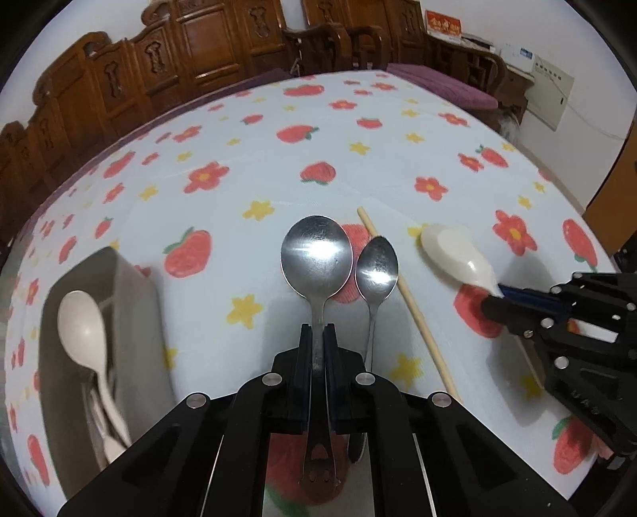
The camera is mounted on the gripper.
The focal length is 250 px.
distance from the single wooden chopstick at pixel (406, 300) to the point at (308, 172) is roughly 6.2 in
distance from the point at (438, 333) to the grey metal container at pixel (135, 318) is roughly 7.8 in
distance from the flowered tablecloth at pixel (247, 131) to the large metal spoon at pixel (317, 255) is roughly 10.2 in
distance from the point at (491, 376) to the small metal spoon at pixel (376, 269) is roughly 4.4 in
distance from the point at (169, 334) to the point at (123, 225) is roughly 6.8 in
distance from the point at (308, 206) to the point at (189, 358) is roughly 6.1 in
